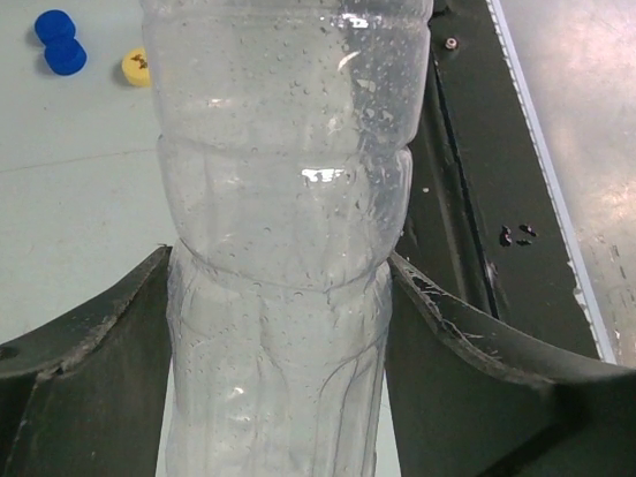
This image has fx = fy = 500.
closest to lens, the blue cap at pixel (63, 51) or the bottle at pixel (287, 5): the bottle
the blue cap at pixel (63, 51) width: 30 mm
